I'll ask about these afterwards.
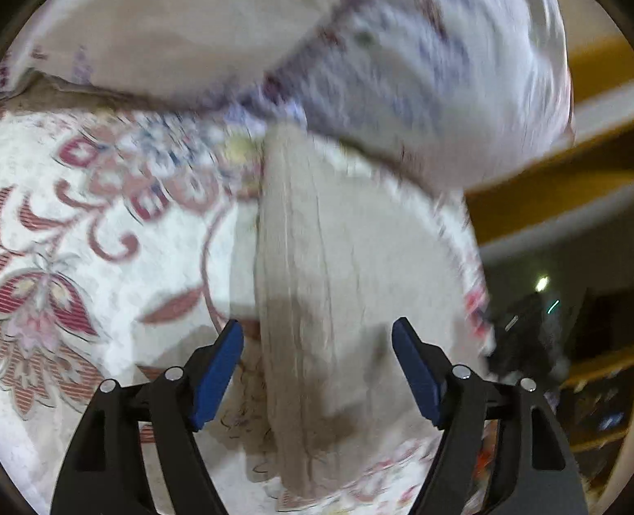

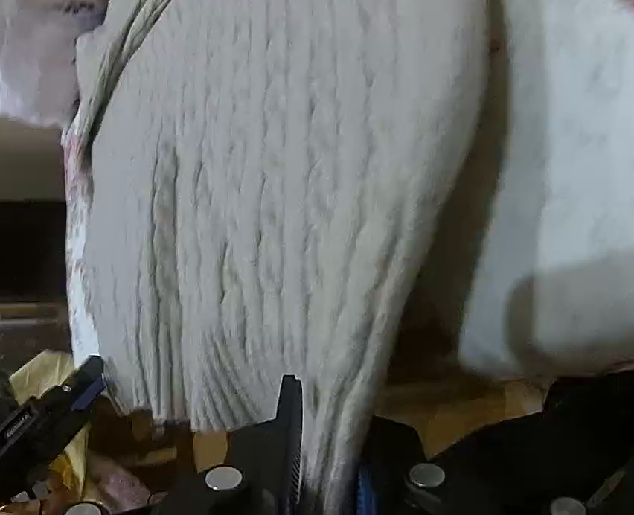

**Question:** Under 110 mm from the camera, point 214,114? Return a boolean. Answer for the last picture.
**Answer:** false

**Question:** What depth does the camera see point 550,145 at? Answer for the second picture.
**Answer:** 80 mm

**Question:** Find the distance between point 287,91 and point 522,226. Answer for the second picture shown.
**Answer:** 85 mm

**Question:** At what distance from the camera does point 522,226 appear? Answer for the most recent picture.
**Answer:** 86 mm

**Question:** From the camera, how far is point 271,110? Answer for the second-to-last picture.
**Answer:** 198 mm

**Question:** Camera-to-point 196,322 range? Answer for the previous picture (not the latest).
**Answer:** 122 mm

